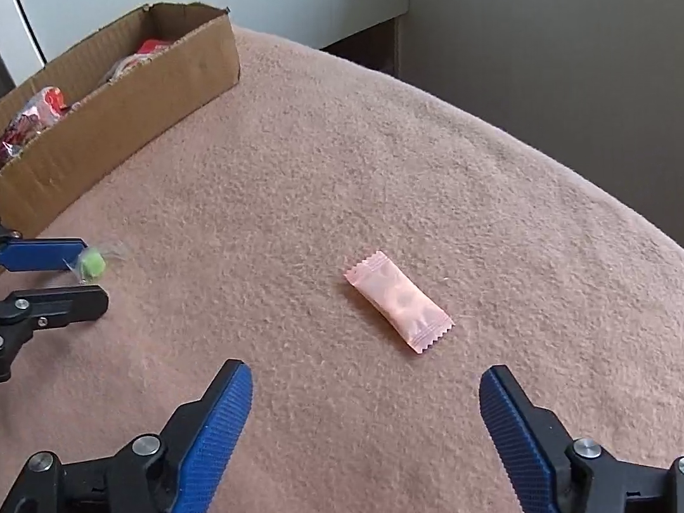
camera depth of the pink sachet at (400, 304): 0.165 m
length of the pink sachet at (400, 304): 0.050 m
